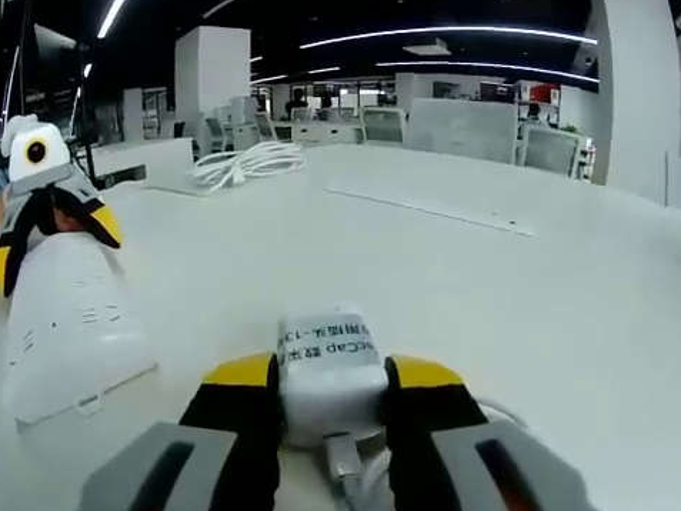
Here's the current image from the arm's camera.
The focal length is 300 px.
range to the spot at (147, 290) = 186 mm
depth of the spot at (269, 206) = 364 mm
the white charger at (329, 346) distance from lens = 103 mm
the spot at (548, 92) depth (from camera) = 3752 mm
farther object (the spot at (359, 393) | the spot at (560, 57)) = The spot at (560, 57)
far object the spot at (241, 49) vs the spot at (289, 223) = The spot at (241, 49)
